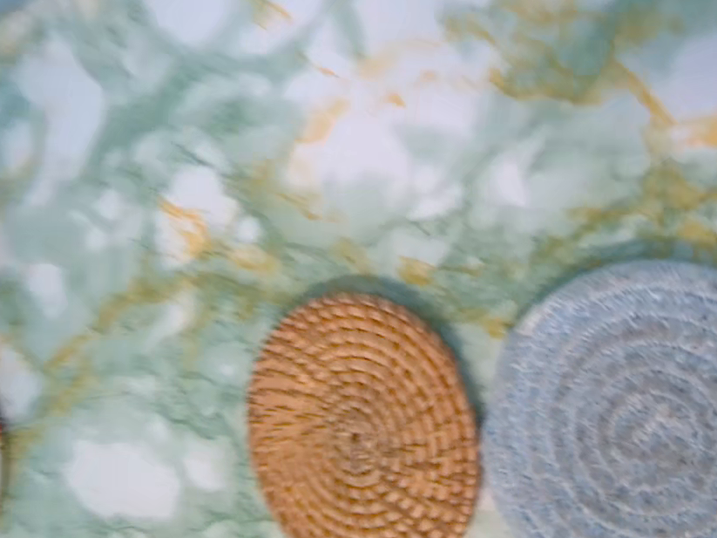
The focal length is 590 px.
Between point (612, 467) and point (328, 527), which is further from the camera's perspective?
point (328, 527)

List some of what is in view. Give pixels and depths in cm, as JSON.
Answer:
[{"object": "rattan", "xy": [362, 439], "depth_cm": 22.6}]

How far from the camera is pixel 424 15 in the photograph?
0.695 feet

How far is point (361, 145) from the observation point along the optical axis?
228mm

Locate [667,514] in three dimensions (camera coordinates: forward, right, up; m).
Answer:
(0.167, 0.094, -0.070)

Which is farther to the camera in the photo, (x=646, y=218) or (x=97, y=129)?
(x=97, y=129)

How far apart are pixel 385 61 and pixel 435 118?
0.030m

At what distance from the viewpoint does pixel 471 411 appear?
0.678ft

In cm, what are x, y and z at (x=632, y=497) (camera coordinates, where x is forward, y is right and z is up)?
(17.2, 8.5, -6.6)

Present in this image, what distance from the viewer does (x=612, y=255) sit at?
17.9 centimetres

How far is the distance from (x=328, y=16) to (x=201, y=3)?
2.77 inches

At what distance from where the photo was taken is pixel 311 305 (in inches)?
9.27

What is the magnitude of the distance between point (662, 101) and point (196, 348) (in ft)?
0.704

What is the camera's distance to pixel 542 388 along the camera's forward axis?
0.612 ft

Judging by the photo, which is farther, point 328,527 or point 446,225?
point 328,527

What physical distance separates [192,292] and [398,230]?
11.1 cm

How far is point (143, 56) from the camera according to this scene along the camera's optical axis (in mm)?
293

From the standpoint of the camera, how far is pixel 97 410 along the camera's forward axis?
1.045 ft
